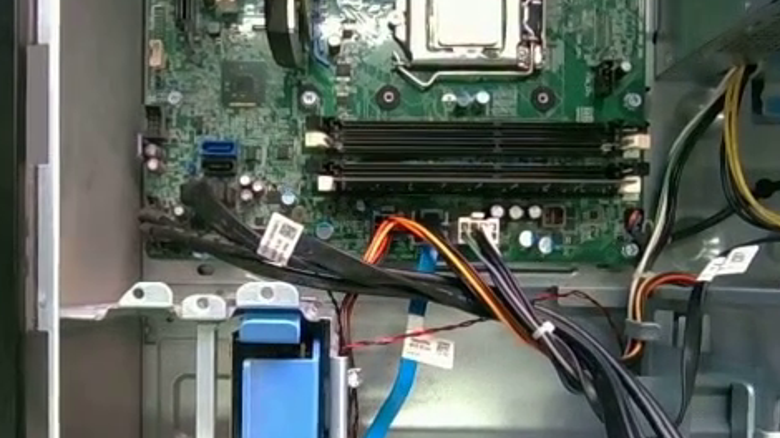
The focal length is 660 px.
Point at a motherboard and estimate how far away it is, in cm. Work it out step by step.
Pixel: (365, 57)
Edges: (145, 79), (644, 79)
Apparent span = 644 - 145 = 499 px
Real span ≈ 24.3 cm
Distance from the camera = focal length · real span / apparent span = 660 · 24.3 / 499 = 32.1 cm
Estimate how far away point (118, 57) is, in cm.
29.1
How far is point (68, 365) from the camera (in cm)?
24.5
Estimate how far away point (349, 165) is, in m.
0.312
